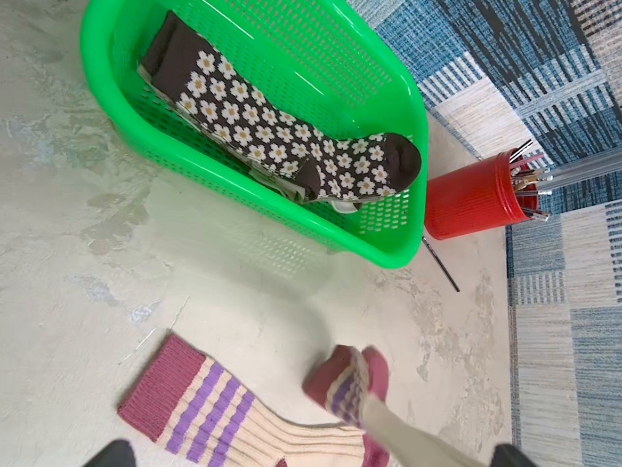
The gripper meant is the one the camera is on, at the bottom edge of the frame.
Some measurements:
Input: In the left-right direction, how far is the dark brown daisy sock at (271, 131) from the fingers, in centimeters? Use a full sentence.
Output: Relative to the jaws, the side-to-side position of the dark brown daisy sock at (271, 131) is 5.6 cm to the left.
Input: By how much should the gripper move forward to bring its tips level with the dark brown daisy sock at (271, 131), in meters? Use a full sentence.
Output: Counting only the direction the gripper points, the dark brown daisy sock at (271, 131) is ahead of the jaw tips by 0.339 m.
